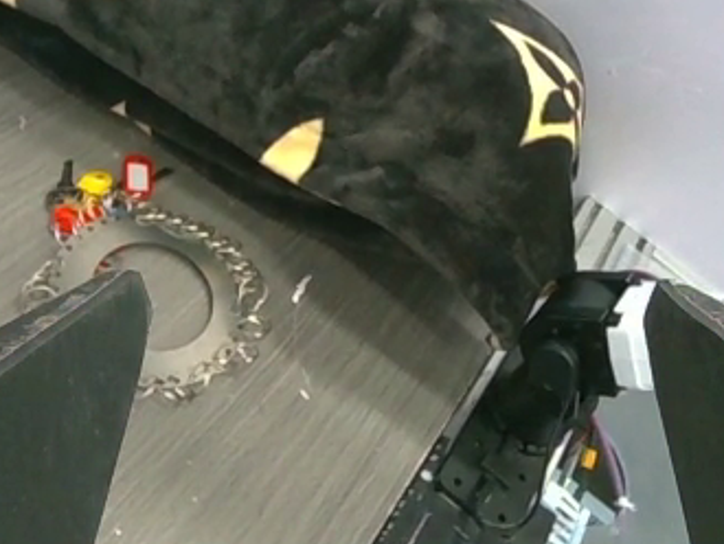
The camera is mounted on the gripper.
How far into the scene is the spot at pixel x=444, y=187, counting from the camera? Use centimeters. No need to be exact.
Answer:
I'd say 58cm.
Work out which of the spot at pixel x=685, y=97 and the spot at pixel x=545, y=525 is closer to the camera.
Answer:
The spot at pixel x=545, y=525 is the nearer one.
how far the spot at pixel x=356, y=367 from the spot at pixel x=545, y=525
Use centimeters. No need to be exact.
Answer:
The distance is about 18cm.
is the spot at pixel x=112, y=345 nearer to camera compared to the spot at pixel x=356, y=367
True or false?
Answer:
True.
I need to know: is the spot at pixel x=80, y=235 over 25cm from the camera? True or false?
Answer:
True.
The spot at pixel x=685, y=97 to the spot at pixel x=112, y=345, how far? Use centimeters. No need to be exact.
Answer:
It's about 77cm.
